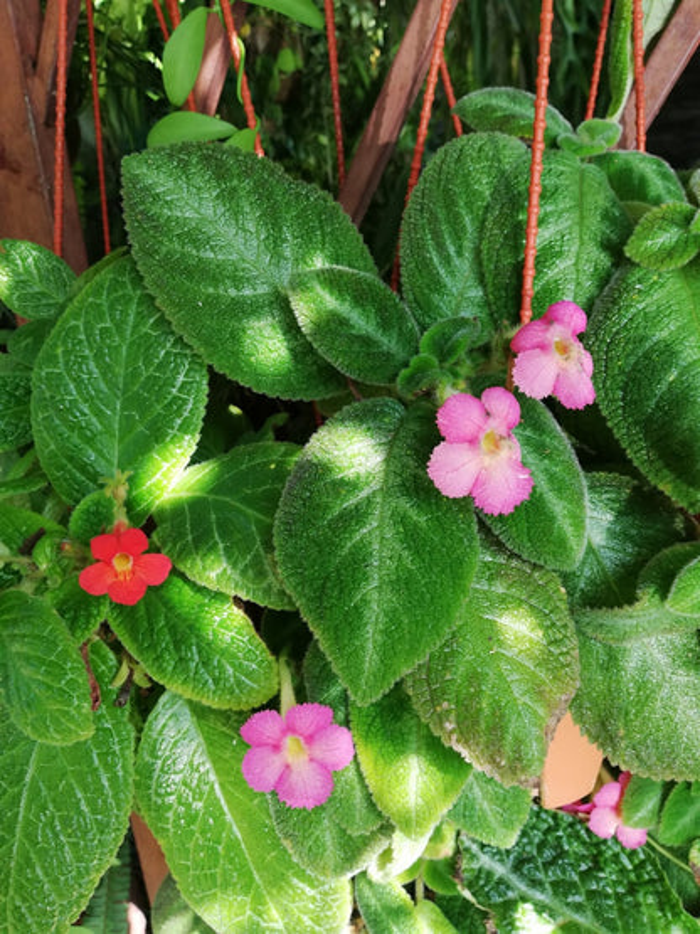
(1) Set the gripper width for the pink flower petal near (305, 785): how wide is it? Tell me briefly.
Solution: About 1.7 centimetres across.
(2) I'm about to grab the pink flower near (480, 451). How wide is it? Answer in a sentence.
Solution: I'd say 3.3 centimetres.
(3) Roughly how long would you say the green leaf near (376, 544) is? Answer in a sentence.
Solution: I make the green leaf near (376, 544) about 8.3 centimetres.
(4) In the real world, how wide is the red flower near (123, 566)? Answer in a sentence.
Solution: It measures about 2.5 centimetres.
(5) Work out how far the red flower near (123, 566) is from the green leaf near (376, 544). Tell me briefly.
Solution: Approximately 7.2 centimetres.
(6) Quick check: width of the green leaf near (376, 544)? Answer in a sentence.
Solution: I'd put it at 5.5 centimetres.
